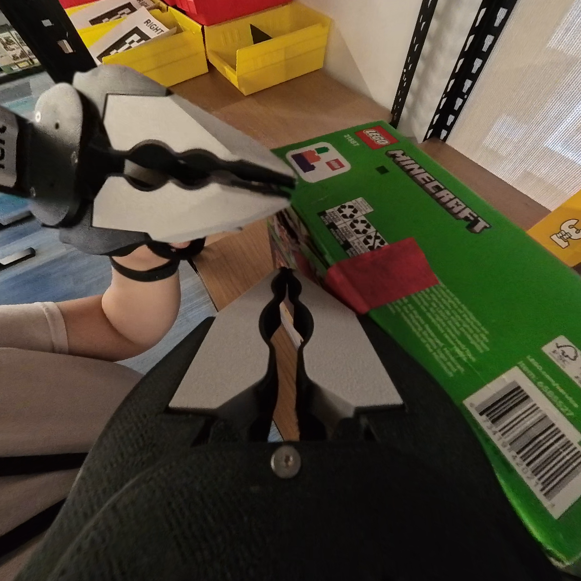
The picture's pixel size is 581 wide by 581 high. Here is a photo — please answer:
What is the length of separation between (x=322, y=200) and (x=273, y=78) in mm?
787

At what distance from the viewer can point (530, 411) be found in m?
0.08

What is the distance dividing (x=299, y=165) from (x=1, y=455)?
0.34 m

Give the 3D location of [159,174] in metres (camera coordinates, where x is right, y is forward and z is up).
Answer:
(-0.068, 0.127, 0.061)

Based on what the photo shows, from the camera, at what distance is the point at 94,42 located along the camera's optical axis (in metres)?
0.72

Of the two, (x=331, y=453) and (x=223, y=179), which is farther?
(x=223, y=179)

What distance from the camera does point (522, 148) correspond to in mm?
443

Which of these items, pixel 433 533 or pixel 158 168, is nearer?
pixel 433 533

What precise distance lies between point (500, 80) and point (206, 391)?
2.155 feet

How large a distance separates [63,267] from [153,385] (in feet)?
8.34

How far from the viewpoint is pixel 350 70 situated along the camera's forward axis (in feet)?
2.22

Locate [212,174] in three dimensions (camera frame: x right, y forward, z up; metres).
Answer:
(-0.034, 0.105, 0.050)

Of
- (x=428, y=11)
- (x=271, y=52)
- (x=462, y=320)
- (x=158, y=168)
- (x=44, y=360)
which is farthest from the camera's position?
(x=271, y=52)

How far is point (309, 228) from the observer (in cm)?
12.2

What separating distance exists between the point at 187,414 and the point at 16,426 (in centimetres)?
29.4

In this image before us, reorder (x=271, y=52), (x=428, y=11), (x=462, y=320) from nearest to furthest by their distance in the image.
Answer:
1. (x=462, y=320)
2. (x=428, y=11)
3. (x=271, y=52)

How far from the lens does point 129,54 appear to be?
2.057 feet

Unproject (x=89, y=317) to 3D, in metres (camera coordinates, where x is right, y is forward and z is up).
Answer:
(-0.260, 0.316, -0.035)

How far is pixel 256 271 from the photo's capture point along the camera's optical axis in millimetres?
420

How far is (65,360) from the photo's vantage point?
0.29 metres

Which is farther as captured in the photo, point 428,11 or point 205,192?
point 428,11

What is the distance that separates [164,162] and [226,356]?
0.334ft

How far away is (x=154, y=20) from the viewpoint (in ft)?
2.33
